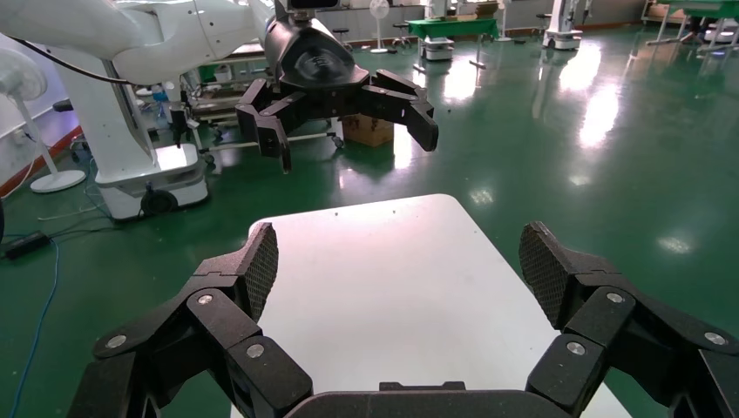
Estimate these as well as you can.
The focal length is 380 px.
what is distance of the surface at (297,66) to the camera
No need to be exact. 322 millimetres
